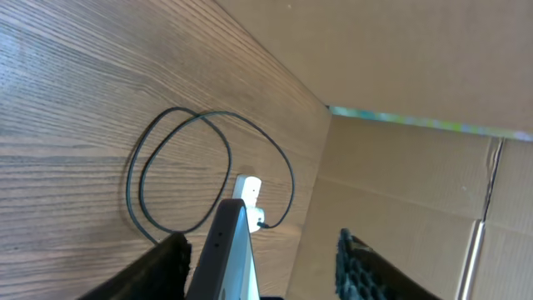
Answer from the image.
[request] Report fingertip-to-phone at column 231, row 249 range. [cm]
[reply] 1.6 centimetres.
